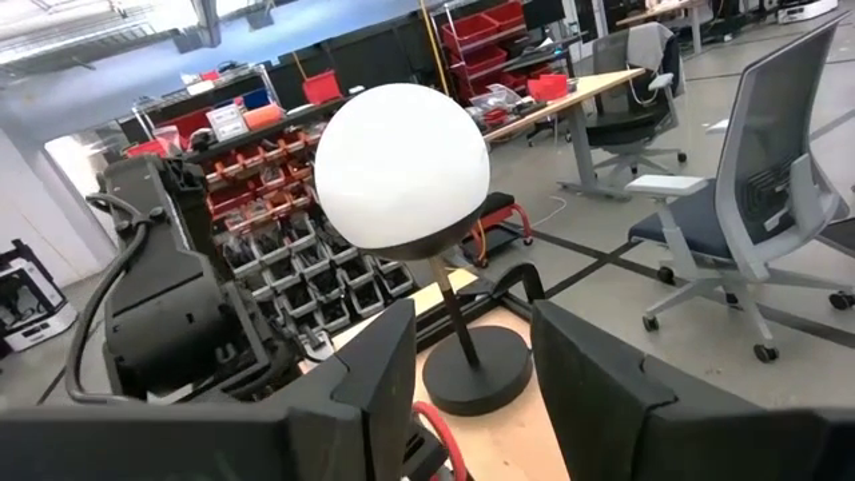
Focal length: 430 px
1. need width of the white globe at column 402, row 161
I need it in inches.
7.3 inches
2. So how far away from us is the white globe at column 402, row 161 in this picture? I need it in inches.
16.8 inches
